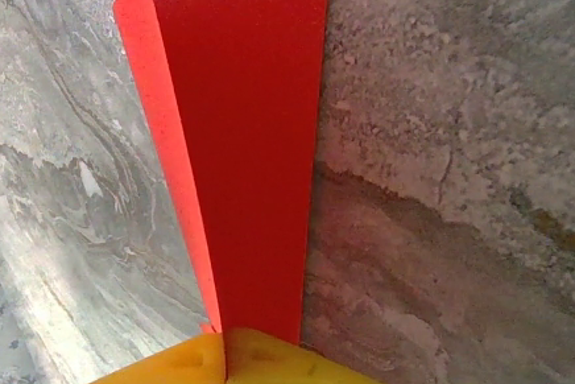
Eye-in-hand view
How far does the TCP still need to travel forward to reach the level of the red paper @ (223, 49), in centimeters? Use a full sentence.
To be level with the red paper @ (223, 49), the gripper must still advance 2.6 cm.
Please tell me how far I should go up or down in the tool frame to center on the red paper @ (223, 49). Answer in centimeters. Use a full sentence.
The TCP, moving up or down in the gripper's own frame to center on the red paper @ (223, 49), needs to go 5.0 cm up.
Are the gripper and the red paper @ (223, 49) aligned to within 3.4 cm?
nope
